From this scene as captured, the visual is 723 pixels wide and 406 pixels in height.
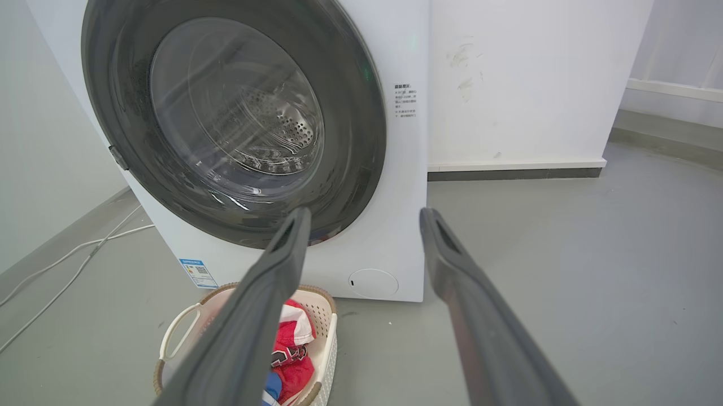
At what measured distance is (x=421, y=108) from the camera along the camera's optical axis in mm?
394

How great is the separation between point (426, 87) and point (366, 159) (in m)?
0.127

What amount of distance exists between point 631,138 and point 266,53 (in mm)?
1581

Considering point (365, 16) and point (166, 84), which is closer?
point (365, 16)

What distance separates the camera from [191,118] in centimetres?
51.0

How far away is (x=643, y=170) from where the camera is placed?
101.1 centimetres

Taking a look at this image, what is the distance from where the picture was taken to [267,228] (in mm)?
527

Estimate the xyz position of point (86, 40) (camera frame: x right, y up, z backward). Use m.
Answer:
(-0.386, 0.225, -0.381)

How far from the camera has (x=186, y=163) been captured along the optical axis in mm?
529

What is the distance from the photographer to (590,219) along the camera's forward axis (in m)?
0.847

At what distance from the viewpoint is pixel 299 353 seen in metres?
0.561

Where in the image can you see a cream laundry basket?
(181, 321)

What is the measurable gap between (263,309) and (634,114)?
190.9 centimetres

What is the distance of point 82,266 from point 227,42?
1.061 metres

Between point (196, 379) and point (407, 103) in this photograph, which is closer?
point (196, 379)

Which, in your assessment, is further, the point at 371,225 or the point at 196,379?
the point at 371,225

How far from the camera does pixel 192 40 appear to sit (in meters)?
0.406

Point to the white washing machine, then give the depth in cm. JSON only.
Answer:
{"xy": [404, 185], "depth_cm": 47.1}

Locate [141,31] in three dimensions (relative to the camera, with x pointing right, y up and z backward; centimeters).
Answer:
(-30.4, 23.4, -38.2)
